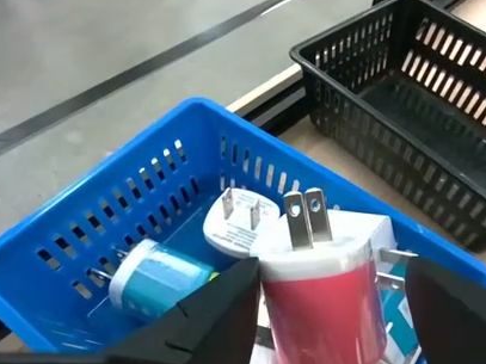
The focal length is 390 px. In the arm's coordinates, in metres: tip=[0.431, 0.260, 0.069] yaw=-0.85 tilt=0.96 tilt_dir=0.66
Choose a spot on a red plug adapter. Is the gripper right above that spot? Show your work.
Red plug adapter: at (321, 307)
Spot straight below the gripper: (336, 270)
Error right in the image ≈ -0.005 m
Error up in the image ≈ -0.012 m
Image right, in the arm's axes = (cos(yaw), sin(yaw)) = (cos(-0.85), sin(-0.85)) = (0.660, -0.751)
Image up, in the arm's axes = (-sin(yaw), cos(yaw)) = (0.751, 0.660)
Move = error right × image right + error up × image up = -0.005 × (0.660, -0.751) + (-0.012) × (0.751, 0.660) = (-0.012, -0.004) m
New position = tip + move = (0.431, 0.260) + (-0.012, -0.004) = (0.419, 0.256) m
Length of the move = √((-0.012)² + (-0.004)²) = 0.013 m
Lined up (within 0.02 m)? 0.013 < 0.02, so yes
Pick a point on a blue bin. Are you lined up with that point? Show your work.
Blue bin: at (71, 240)
Spot straight below the gripper: (336, 270)
Error right in the image ≈ -0.097 m
Error up in the image ≈ 0.027 m
Image right, in the arm's axes = (cos(yaw), sin(yaw)) = (cos(-0.85), sin(-0.85)) = (0.660, -0.751)
Image up, in the arm's axes = (-sin(yaw), cos(yaw)) = (0.751, 0.660)
Move = error right × image right + error up × image up = -0.097 × (0.660, -0.751) + 0.027 × (0.751, 0.660) = (-0.044, 0.091) m
New position = tip + move = (0.431, 0.260) + (-0.044, 0.091) = (0.387, 0.351) m
Length of the move = √((-0.044)² + 0.091²) = 0.101 m
Lined up (within 0.02 m)? 0.101 ≥ 0.02, so no
